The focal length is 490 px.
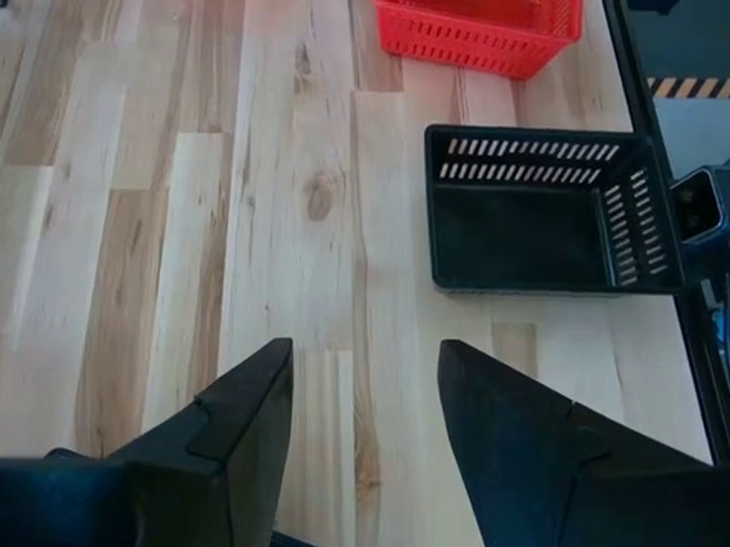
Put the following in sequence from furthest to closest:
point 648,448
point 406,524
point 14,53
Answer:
point 14,53
point 406,524
point 648,448

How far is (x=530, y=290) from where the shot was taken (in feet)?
1.025

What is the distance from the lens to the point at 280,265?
1.127 feet

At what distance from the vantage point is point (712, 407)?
34.0 centimetres

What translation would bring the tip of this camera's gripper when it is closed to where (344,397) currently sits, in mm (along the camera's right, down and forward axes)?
(-16, 60, 208)

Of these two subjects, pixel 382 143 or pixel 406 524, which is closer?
pixel 406 524

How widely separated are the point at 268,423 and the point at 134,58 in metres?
0.411

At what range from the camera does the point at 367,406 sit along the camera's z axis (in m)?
0.318

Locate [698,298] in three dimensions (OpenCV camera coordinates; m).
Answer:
(0.237, 0.018, 0.365)

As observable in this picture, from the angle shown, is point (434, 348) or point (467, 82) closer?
point (434, 348)

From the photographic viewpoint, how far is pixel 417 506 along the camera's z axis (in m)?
0.302

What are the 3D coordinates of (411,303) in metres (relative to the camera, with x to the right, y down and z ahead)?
(0.031, 0.021, 0.344)

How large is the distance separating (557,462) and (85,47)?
46.4cm

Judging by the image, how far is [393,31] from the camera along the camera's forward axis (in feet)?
1.265

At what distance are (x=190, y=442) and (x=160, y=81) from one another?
1.301ft

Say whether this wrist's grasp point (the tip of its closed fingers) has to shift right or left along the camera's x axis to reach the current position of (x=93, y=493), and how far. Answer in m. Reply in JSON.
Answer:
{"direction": "left", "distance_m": 0.021}

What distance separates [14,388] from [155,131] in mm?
207

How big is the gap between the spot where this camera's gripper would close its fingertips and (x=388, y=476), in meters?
0.223

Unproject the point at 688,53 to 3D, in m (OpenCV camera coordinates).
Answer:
(0.874, -0.597, 1.395)

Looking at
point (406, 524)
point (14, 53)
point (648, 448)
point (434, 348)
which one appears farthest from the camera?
point (14, 53)

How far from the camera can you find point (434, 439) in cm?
31.6

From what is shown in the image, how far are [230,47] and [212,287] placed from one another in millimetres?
210

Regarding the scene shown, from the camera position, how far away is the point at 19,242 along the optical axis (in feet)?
1.079

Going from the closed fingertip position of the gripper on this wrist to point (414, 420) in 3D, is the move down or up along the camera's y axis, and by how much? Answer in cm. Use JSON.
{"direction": "down", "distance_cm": 7.4}

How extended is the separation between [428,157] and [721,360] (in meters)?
0.245

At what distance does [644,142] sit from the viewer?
34.4cm

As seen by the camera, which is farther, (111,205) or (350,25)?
(350,25)
